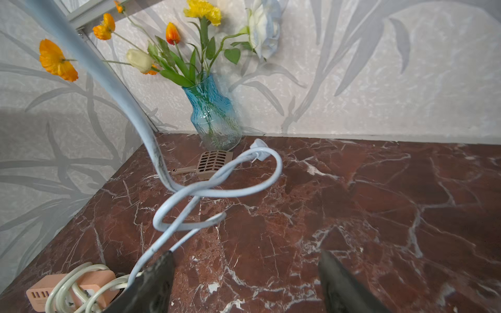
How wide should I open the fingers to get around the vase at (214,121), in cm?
11.8cm

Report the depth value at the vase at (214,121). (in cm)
47.2cm

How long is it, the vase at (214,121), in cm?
18.9cm

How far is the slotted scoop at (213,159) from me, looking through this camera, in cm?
49.7cm

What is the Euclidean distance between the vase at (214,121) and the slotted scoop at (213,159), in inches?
3.9in

